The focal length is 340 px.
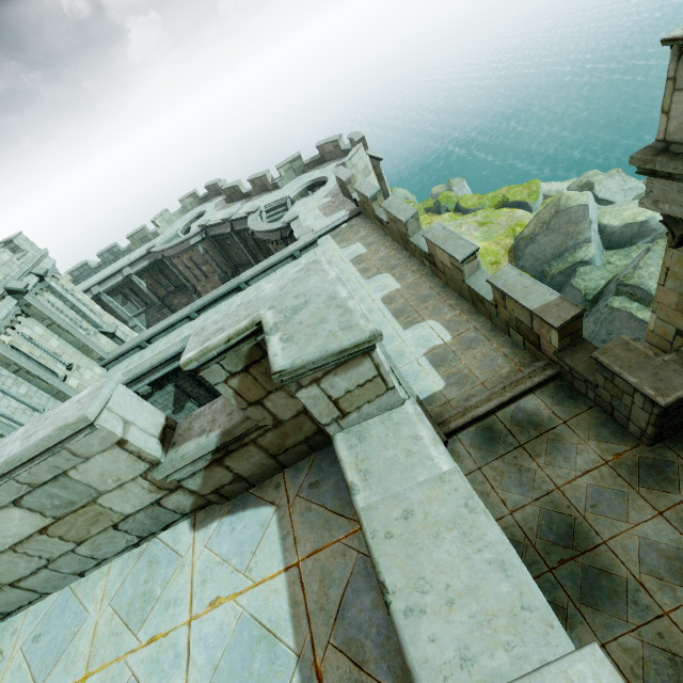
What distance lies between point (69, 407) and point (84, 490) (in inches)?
28.8

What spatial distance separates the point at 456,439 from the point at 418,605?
673 centimetres

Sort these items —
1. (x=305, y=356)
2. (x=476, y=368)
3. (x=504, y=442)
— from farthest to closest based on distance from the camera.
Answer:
(x=476, y=368), (x=504, y=442), (x=305, y=356)

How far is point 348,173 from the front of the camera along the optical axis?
18.8 metres

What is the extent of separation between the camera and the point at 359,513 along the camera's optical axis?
6.58 ft

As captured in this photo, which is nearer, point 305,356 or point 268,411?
point 305,356

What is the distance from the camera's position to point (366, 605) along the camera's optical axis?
2.40 m

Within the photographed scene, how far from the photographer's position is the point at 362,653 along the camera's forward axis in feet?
7.32

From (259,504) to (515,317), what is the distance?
24.8ft

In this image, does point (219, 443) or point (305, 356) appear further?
point (219, 443)

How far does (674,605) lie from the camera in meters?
4.89

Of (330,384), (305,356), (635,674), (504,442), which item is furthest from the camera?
(504,442)

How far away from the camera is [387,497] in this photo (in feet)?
6.66

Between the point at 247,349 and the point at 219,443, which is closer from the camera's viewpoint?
the point at 247,349

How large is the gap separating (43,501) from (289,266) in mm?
16439

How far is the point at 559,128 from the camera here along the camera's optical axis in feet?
197

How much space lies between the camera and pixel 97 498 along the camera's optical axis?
305 centimetres

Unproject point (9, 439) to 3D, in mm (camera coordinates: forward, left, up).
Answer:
(2986, 2907, -854)

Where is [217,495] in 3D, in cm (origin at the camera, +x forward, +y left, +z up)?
(339, 124, -153)

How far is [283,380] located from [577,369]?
723 centimetres

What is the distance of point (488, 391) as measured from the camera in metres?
8.21

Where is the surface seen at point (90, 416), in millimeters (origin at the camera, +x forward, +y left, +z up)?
(2555, 1880, -563)

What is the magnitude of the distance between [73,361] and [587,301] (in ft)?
94.0
